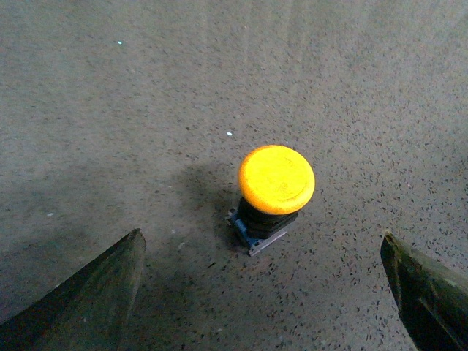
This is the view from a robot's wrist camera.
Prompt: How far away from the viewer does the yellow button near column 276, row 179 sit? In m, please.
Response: ~0.133 m

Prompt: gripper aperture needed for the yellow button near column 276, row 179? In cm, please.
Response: ~3.5 cm

